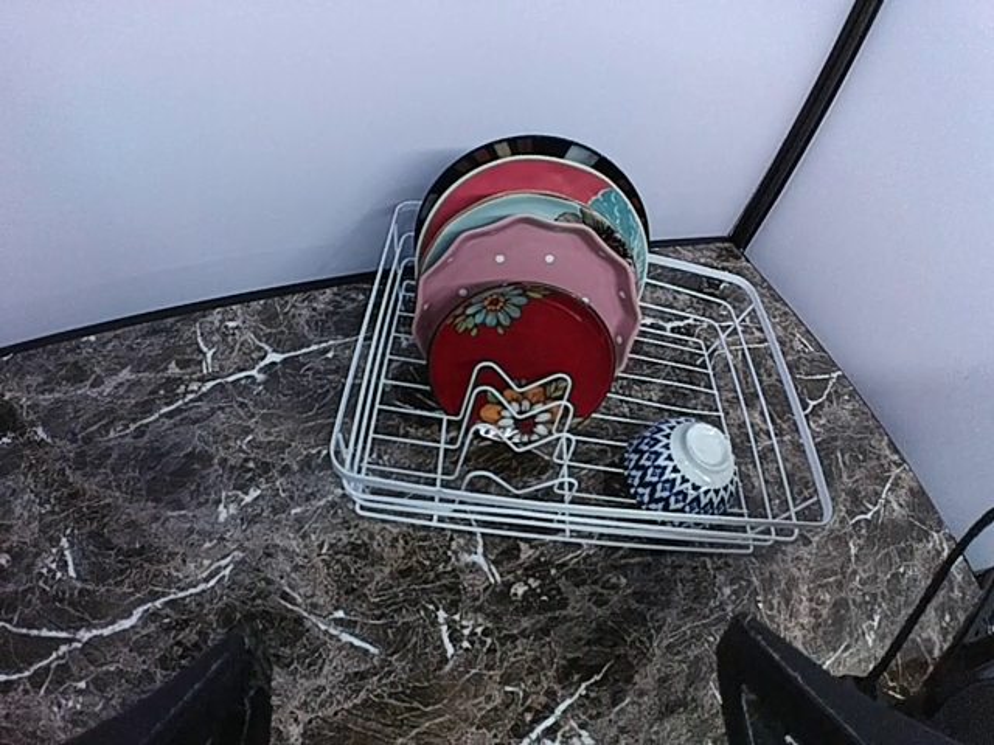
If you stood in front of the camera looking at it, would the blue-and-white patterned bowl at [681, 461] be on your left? Yes
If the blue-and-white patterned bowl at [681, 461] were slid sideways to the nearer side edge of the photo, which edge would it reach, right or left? Right
